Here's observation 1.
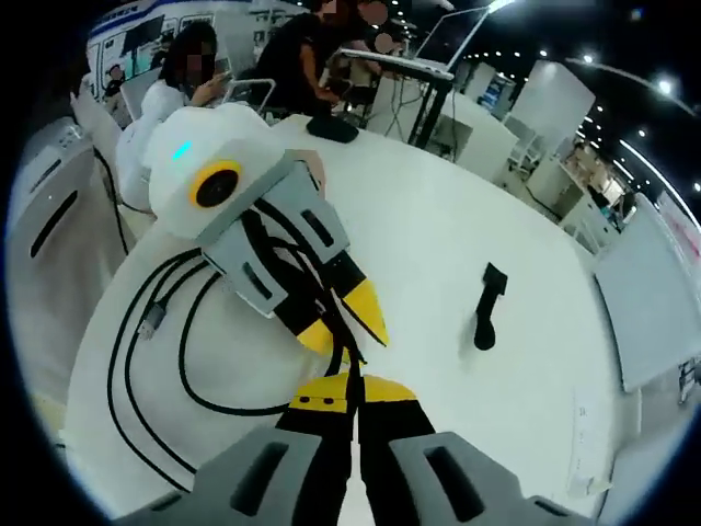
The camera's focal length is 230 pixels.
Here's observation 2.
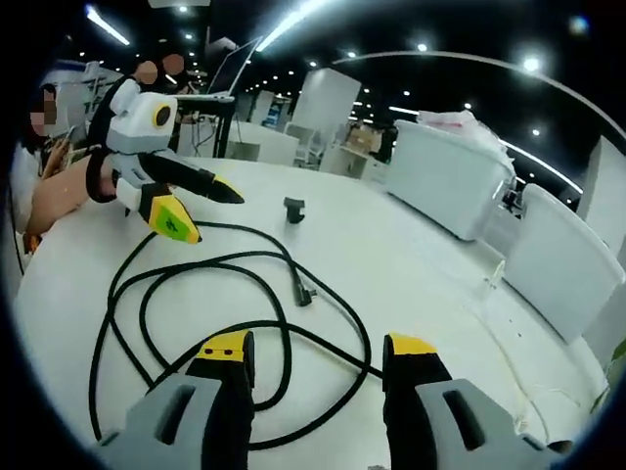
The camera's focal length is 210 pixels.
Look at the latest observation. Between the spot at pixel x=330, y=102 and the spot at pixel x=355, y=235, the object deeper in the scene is the spot at pixel x=330, y=102.
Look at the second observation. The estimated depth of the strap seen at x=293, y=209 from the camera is 32.5 cm.
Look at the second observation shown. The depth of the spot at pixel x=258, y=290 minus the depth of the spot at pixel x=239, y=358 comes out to 9.2 cm.
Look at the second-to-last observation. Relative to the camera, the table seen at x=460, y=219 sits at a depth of 31.9 cm.
